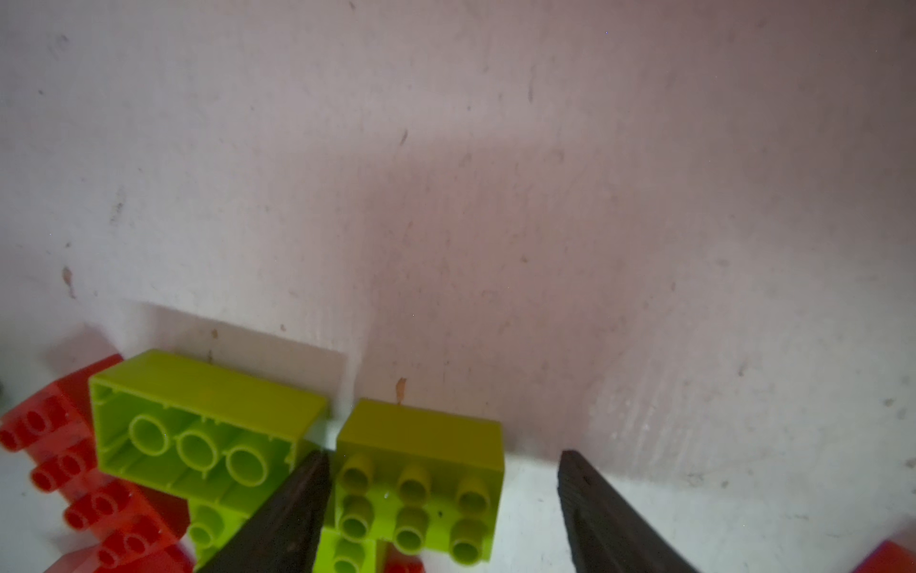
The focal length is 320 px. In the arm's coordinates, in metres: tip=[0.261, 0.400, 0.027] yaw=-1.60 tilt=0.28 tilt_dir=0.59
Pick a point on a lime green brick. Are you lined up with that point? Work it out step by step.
Lime green brick: pixel (418, 462)
Where the gripper would land: (438, 468)
Offset right in the image ≈ -0.005 m
Offset up in the image ≈ 0.006 m
Image right, in the arm's axes = (cos(yaw), sin(yaw)) = (cos(-1.60), sin(-1.60)) = (-0.029, -1.000)
Image up, in the arm's axes = (-sin(yaw), cos(yaw)) = (1.000, -0.029)
Move = offset right × image right + offset up × image up = -0.005 × (-0.029, -1.000) + 0.006 × (1.000, -0.029) = (0.006, 0.005) m
New position = tip + move = (0.261, 0.400) + (0.006, 0.005) = (0.267, 0.405) m
Length of the move = √(0.006² + 0.005²) = 0.008 m
Lined up (within 0.02 m)? 0.008 < 0.02, so yes
